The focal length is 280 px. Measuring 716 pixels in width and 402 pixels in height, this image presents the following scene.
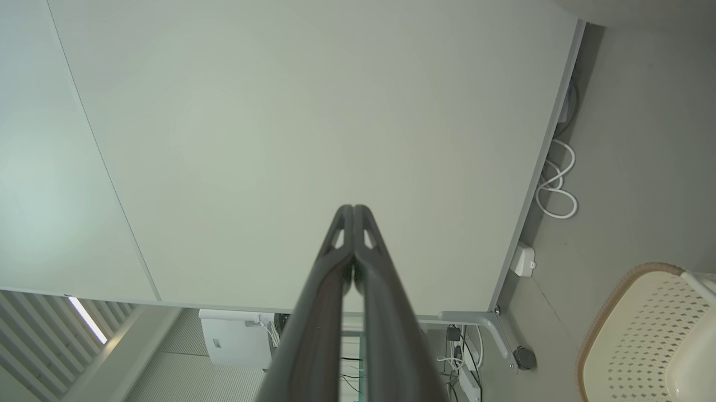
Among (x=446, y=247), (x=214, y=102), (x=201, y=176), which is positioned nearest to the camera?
(x=214, y=102)

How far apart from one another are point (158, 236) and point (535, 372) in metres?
1.204

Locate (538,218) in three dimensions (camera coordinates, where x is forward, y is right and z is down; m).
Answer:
(0.788, 0.536, 0.057)

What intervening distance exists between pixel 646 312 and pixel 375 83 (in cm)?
61.5

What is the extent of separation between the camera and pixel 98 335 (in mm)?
2221

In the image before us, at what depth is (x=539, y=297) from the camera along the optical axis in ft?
2.536

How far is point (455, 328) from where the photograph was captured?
1.358 meters

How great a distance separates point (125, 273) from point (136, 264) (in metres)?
0.073

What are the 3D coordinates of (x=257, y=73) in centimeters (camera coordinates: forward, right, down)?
(60.7, -22.1, -28.0)

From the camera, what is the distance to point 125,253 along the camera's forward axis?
0.868 m

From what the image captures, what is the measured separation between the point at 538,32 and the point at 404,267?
678mm

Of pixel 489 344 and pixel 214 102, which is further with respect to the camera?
pixel 489 344

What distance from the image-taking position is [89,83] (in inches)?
24.33

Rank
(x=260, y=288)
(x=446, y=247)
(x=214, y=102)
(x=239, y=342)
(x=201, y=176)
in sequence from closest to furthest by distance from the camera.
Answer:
1. (x=214, y=102)
2. (x=201, y=176)
3. (x=446, y=247)
4. (x=260, y=288)
5. (x=239, y=342)

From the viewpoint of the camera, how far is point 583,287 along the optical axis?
61.4 cm

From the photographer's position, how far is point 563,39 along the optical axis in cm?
55.3

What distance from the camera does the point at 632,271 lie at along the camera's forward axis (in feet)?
1.113

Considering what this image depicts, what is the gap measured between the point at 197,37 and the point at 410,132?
0.515 m

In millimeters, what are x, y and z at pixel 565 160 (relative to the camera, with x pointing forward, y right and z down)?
(680, 534, -97)

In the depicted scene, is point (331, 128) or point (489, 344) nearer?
point (331, 128)

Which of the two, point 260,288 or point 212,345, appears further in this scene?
point 212,345

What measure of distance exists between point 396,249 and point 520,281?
0.432 m

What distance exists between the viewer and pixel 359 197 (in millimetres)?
740
